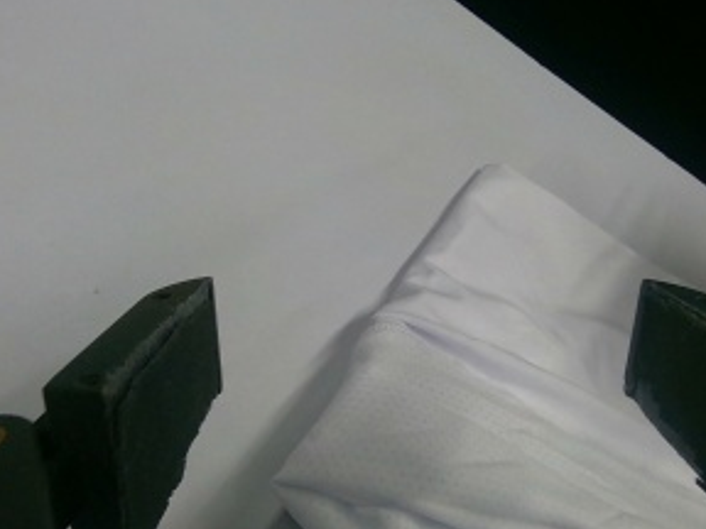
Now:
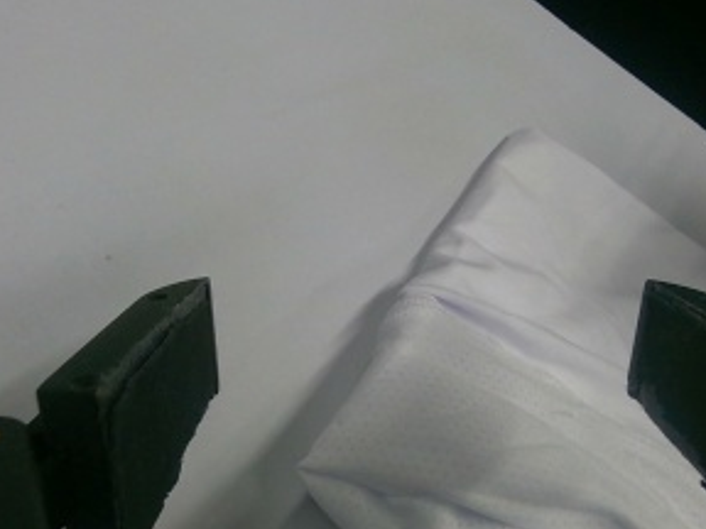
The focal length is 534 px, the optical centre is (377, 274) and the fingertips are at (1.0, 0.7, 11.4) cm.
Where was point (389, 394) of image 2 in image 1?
[357, 412]
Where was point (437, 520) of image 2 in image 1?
[401, 528]
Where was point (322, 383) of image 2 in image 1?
[297, 404]
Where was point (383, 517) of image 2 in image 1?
[351, 526]
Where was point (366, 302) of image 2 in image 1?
[339, 329]
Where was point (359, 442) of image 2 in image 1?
[328, 456]
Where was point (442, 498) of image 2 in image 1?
[406, 508]
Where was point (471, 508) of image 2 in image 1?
[433, 518]
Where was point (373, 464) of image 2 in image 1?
[342, 476]
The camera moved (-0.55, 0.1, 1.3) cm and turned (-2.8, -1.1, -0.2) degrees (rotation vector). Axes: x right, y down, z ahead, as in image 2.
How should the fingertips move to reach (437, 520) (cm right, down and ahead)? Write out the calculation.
Same point in image 1: (401, 528)
Lens distortion: small
Without the rotation = (401, 528) rotated by (2.8, 1.1, 0.2) degrees = (410, 497)
Shift in x = 410 − 437 = -27 px
Pixels from centre = 410 − 377 = 33 px
Depth = (focal length × move right − pixels from centre × move ahead) ÷ shift = (534 × (-0.55) − 33 × 1.3) ÷ (-27) = (-293.7 − 42.9) ÷ (-27) = -336.6 ÷ (-27) = 12.5 cm
Right of the camera = (x − centre x) × depth ÷ focal length = (437 − 377) × 12.5 ÷ 534 = 1.4 cm
Down from the camera = (y − centre y) × depth ÷ focal length = (520 − 274) × 12.5 ÷ 534 = 5.8 cm
Offset = (right, down, depth) − fingertips = (1.4, 5.8, 12.5) − (1.0, 0.7, 11.4) = (0.4, 5.1, 1.1) cm
If I closed now, would that point be between the fingertips? no
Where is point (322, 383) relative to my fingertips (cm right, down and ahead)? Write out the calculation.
Same point in image 1: (297, 404)
Lens distortion: small
Without the rotation = (297, 404) rotated by (2.8, 1.1, 0.2) degrees = (308, 376)
Shift in x = 308 − 322 = -14 px
Pixels from centre = 308 − 377 = -69 px
Depth = (focal length × move right − pixels from centre × move ahead) ÷ shift = (534 × (-0.55) − (-69) × 1.3) ÷ (-14) = (-293.7 − (-89.7)) ÷ (-14) = -204 ÷ (-14) = 14.6 cm
Right of the camera = (x − centre x) × depth ÷ focal length = (322 − 377) × 14.6 ÷ 534 = -1.5 cm
Down from the camera = (y − centre y) × depth ÷ focal length = (383 − 274) × 14.6 ÷ 534 = 3.0 cm
Offset = (right, down, depth) − fingertips = (-1.5, 3.0, 14.6) − (1.0, 0.7, 11.4) = (-2.5, 2.3, 3.2) cm
If I closed now, would that point be between the fingertips? no
